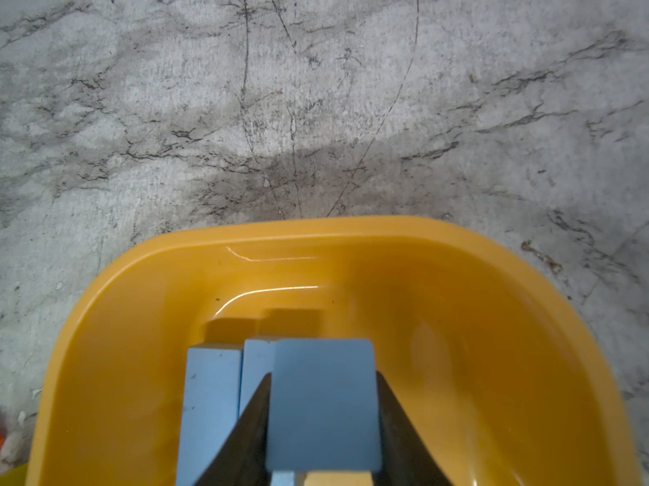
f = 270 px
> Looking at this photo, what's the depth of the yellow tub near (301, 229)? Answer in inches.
Looks like 3.3 in.
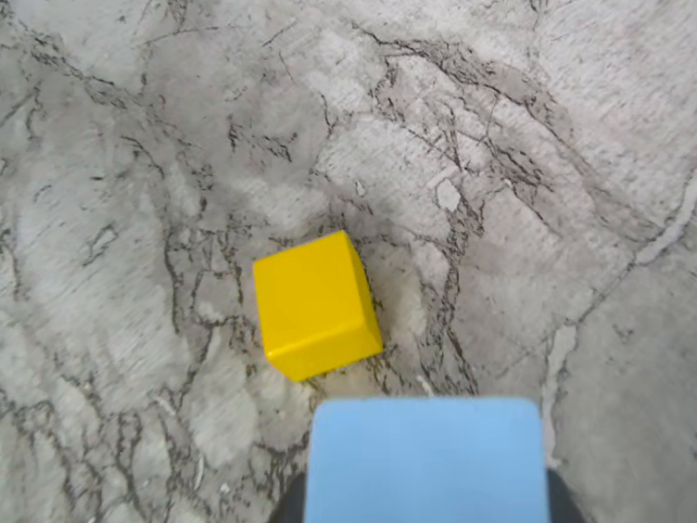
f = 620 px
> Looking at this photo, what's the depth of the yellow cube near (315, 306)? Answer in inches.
Looks like 7.6 in.
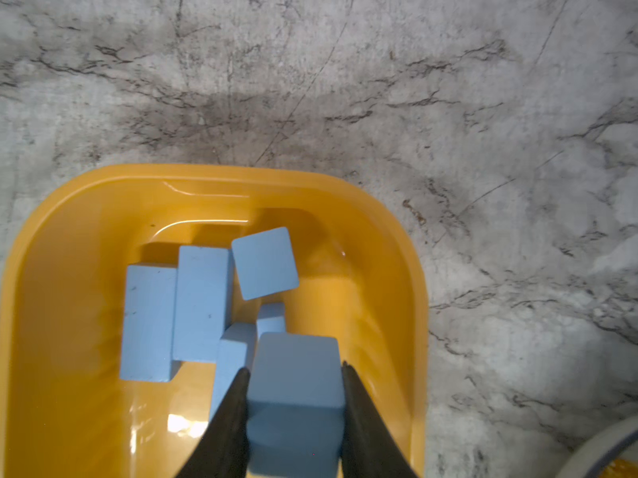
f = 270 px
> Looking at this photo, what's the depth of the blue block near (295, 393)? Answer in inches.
Looks like 3.0 in.
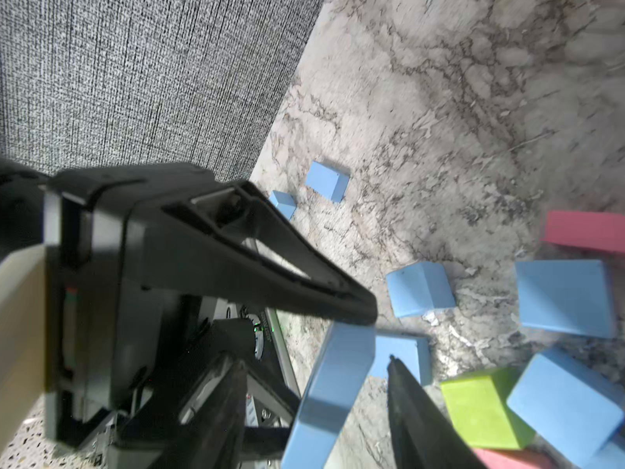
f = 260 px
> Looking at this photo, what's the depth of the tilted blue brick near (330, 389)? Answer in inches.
Looks like 3.5 in.
